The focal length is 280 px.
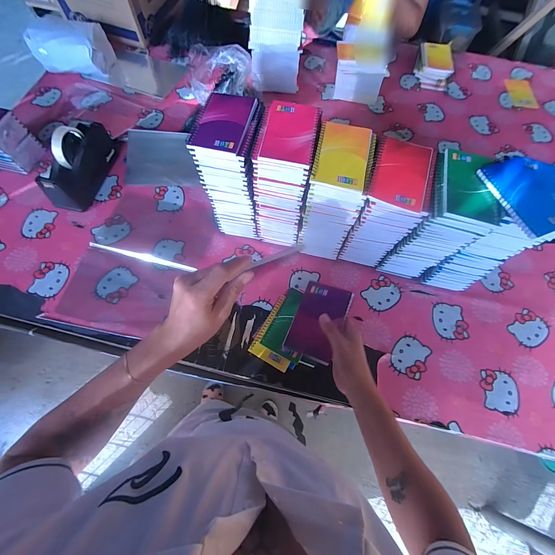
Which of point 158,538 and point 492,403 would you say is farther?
point 492,403

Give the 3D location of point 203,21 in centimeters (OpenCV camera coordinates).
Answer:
(-23.5, -81.5, 89.1)

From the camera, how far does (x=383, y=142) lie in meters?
0.454

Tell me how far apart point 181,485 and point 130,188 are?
2.305 ft

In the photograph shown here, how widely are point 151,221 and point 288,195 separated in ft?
1.243

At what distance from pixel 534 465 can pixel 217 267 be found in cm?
186.5

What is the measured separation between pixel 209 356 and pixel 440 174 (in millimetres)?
522

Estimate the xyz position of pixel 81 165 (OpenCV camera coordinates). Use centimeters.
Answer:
(-45.9, -26.3, 65.4)

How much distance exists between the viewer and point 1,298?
0.586 metres

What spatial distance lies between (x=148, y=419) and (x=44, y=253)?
0.963m

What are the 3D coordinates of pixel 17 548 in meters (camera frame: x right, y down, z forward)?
(-0.158, 0.164, 0.170)

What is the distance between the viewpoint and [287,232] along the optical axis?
605mm

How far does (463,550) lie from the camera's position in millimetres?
298

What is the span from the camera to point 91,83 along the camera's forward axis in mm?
861

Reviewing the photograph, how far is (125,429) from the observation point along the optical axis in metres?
1.236

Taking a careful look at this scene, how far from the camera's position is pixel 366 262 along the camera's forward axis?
63.9 centimetres

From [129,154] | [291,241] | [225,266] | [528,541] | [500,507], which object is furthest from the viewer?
[500,507]

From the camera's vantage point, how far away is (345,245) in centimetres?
59.1

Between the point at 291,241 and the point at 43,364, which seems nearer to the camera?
the point at 291,241

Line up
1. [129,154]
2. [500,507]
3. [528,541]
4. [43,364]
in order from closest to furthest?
[129,154], [528,541], [500,507], [43,364]

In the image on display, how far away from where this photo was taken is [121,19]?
35.35 inches

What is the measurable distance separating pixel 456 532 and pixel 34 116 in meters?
1.273
